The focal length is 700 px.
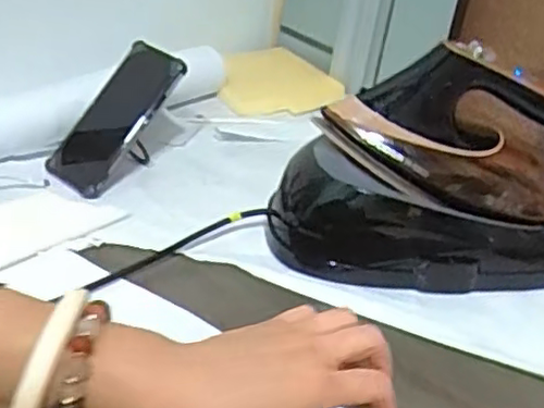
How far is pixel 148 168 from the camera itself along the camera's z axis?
78.5cm

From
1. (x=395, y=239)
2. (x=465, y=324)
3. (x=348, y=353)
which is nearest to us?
(x=348, y=353)

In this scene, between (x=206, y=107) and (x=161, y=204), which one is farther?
(x=206, y=107)

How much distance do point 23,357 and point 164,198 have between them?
1.297 feet

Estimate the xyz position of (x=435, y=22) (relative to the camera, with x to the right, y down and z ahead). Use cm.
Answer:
(22.2, -24.7, 93.8)

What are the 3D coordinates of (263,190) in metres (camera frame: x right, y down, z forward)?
(-0.008, -0.014, 0.752)

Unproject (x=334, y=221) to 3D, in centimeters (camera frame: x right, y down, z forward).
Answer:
(5.8, 1.6, 64.8)

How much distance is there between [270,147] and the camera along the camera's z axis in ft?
2.684

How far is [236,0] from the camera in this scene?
87.0 centimetres

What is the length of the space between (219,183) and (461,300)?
0.993 feet

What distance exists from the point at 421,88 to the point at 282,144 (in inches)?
9.78

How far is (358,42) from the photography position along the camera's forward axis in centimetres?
94.8

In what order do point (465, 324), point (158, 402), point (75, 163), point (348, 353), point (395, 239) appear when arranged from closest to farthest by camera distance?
point (158, 402) → point (348, 353) → point (465, 324) → point (395, 239) → point (75, 163)

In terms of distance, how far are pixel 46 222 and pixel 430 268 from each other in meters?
0.353

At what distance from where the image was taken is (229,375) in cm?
38.1

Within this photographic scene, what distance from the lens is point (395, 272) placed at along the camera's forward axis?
623 mm

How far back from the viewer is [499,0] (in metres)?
0.837

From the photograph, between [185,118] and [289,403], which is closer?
[289,403]

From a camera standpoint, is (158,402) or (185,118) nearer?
(158,402)

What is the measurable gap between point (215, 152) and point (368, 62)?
0.277 meters

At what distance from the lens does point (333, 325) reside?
424mm

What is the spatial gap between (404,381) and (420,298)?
0.108m

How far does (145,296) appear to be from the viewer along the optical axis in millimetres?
585
